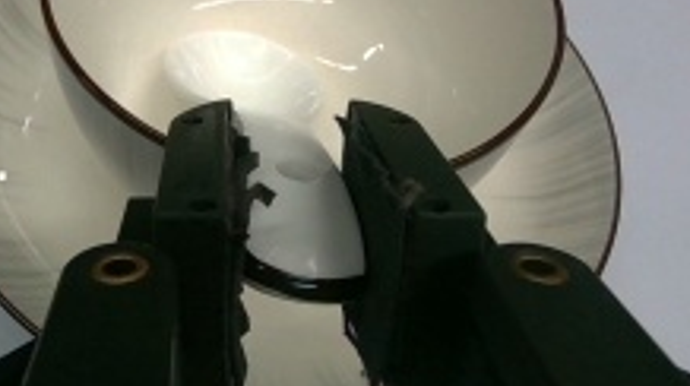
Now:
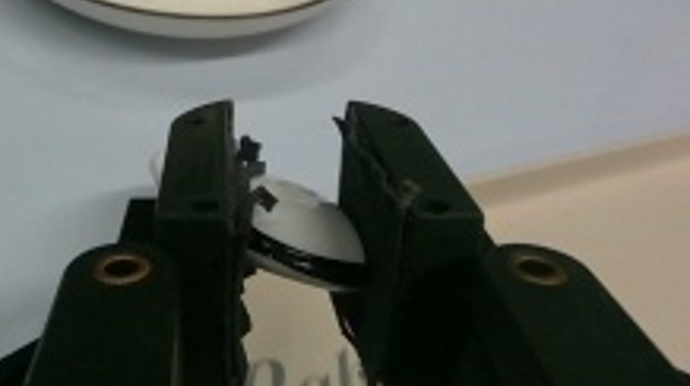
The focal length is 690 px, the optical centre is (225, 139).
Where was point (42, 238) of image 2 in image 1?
out of view
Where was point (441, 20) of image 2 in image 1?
out of view
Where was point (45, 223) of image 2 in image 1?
out of view
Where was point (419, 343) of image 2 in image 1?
on the gripper
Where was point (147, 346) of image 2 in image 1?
on the gripper
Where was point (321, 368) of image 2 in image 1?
out of view
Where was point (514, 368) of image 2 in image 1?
on the gripper
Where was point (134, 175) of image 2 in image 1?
out of view
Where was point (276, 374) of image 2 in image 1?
out of view
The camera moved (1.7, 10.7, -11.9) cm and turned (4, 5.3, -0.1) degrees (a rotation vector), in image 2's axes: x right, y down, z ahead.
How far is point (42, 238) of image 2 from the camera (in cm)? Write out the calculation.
Same point in image 1: out of view, so can't triangulate
Estimated depth ≈ 21.8 cm
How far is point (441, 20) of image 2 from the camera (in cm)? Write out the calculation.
Same point in image 1: out of view, so can't triangulate
Estimated depth ≈ 32.7 cm
